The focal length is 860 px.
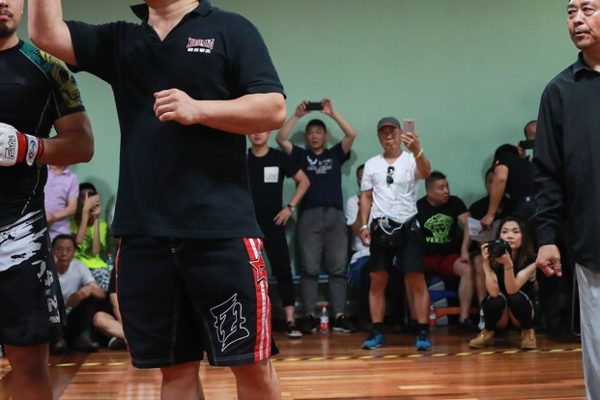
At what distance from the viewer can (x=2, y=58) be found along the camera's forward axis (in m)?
2.71

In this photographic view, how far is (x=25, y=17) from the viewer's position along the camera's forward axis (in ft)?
27.6

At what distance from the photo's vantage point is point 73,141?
2745 mm

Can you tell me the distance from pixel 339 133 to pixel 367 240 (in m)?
2.15

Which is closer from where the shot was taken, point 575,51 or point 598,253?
point 598,253

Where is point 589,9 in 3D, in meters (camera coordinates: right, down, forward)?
(0.98, -0.65, 2.93)

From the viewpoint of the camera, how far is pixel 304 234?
791 centimetres

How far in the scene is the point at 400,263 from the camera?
6429mm

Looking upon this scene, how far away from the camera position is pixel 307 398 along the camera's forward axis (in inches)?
175

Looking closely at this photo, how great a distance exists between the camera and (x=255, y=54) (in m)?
2.42

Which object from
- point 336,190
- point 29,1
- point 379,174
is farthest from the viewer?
point 336,190

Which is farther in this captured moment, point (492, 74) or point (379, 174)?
point (492, 74)

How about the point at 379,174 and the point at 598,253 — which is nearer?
the point at 598,253

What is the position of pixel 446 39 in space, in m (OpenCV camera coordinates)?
(1.48, -1.62, 8.74)

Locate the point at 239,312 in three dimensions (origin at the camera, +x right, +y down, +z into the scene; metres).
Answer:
(-0.17, 0.31, 2.41)

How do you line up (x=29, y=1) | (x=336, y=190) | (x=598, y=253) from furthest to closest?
(x=336, y=190) → (x=598, y=253) → (x=29, y=1)

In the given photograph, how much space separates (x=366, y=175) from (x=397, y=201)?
403mm

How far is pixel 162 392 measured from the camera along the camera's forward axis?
255cm

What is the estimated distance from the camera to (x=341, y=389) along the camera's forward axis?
185 inches

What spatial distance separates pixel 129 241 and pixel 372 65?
6.50 m

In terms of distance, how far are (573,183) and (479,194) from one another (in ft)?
18.7

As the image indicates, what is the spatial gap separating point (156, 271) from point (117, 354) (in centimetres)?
413

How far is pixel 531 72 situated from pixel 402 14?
144 cm
